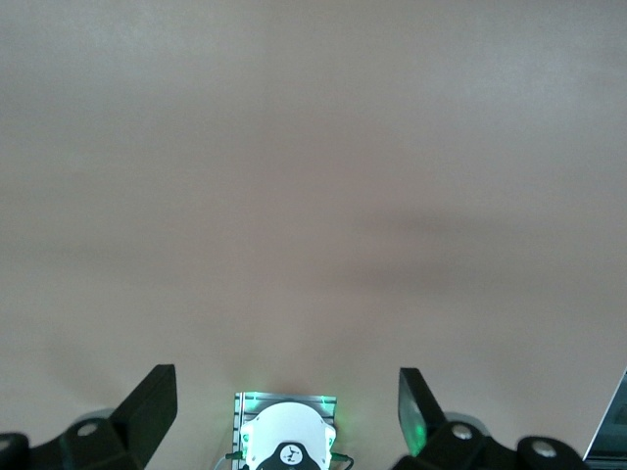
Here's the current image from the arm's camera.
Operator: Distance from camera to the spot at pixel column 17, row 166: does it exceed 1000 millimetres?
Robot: No
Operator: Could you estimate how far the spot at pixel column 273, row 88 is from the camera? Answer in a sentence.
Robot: The depth at the spot at pixel column 273, row 88 is 547 millimetres.
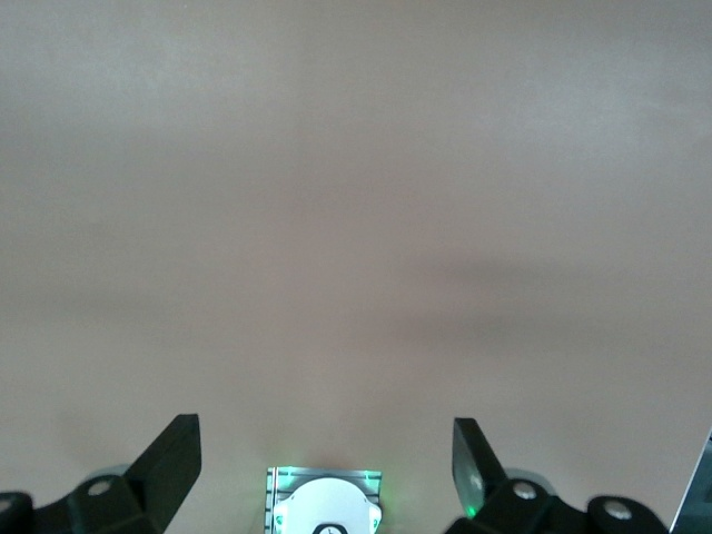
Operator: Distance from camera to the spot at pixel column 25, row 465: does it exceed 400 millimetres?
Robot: Yes
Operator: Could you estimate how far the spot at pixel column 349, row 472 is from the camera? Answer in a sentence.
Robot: The depth at the spot at pixel column 349, row 472 is 740 millimetres.
